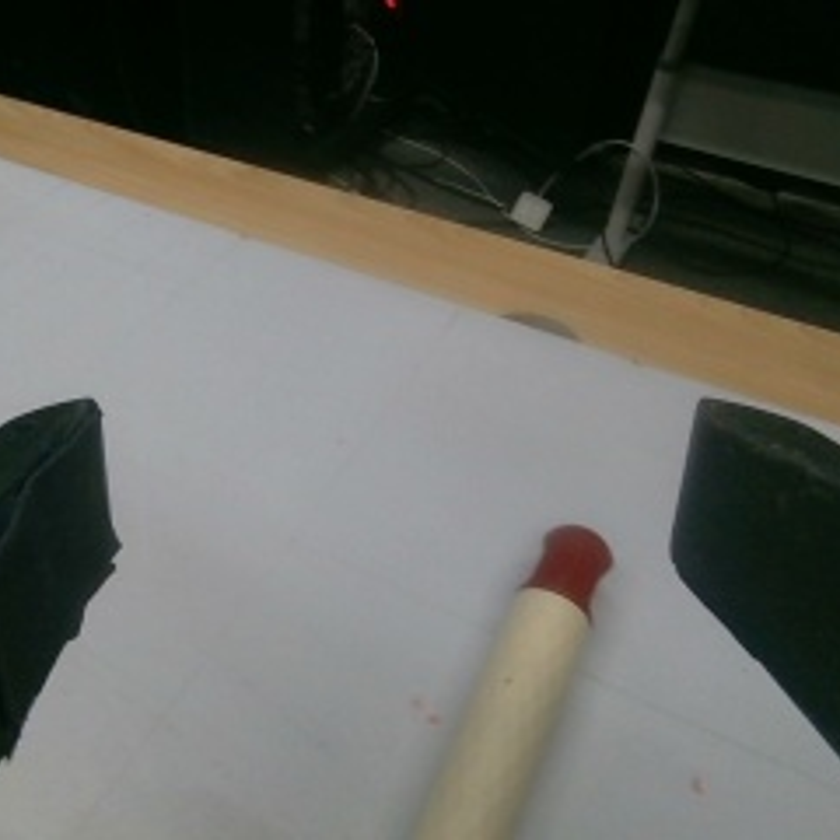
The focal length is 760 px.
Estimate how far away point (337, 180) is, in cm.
176.3
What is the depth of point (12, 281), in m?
0.36
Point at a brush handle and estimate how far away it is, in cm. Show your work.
Pixel: (477, 796)
Opposite edges: (480, 675), (559, 706)
Span in pixels = sqrt((559 - 480)**2 + (706 - 675)**2) = 85 px
Real span ~ 2.1 cm
Depth = focal length * real span / span in pixels = 760 * 2.1 / 85 = 18.8 cm
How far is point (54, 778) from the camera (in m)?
0.20
